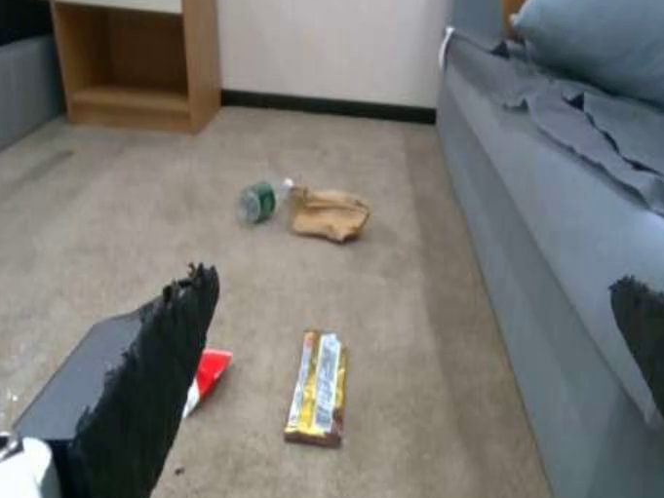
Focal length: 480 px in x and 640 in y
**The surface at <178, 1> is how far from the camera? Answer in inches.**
Depth: 57.9 in.

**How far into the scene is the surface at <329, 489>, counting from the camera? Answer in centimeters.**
The camera is 57.6 cm from the surface at <329, 489>.

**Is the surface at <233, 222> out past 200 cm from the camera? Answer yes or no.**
no

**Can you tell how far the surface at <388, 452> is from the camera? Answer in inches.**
24.5 in from the camera.

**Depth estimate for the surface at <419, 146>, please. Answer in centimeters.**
161.1 cm or so.

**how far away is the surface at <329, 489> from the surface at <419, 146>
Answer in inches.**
Roughly 46.5 in.

